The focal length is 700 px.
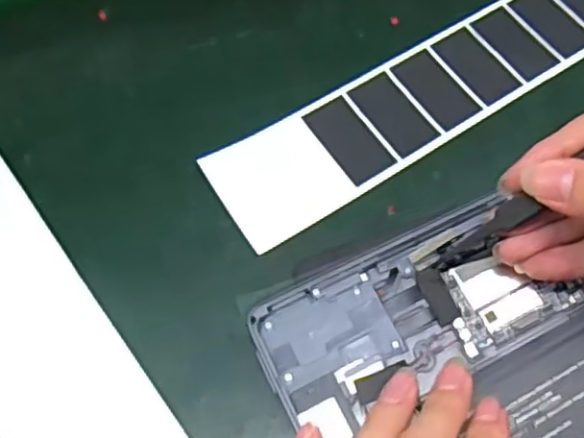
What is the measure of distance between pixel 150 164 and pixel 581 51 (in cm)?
23.0

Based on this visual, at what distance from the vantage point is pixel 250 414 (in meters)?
0.303

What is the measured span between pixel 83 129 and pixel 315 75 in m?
0.116

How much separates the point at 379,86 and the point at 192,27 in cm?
11.1

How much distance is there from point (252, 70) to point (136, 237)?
4.15 inches

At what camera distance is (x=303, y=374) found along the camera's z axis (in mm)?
274

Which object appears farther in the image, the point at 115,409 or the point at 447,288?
the point at 115,409

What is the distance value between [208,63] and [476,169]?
0.153 metres

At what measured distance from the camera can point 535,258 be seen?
269 mm

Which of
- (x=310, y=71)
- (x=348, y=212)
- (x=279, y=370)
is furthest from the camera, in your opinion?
(x=310, y=71)

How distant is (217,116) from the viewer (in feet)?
1.200

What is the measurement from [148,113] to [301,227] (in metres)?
0.101

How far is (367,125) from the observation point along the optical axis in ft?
1.159

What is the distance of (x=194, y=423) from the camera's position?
11.86 inches

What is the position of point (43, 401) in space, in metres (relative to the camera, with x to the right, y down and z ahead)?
(-0.102, 0.077, 0.329)

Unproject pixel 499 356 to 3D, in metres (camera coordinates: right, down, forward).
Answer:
(0.082, 0.054, 0.268)

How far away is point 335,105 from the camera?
362 mm

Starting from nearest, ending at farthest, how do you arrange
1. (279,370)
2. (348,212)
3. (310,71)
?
(279,370)
(348,212)
(310,71)

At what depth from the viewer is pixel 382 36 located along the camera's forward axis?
1.242ft

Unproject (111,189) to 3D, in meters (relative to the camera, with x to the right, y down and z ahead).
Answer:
(-0.081, -0.014, 0.352)

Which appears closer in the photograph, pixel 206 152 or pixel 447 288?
pixel 447 288

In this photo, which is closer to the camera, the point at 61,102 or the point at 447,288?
the point at 447,288

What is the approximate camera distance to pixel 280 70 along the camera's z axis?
374 millimetres
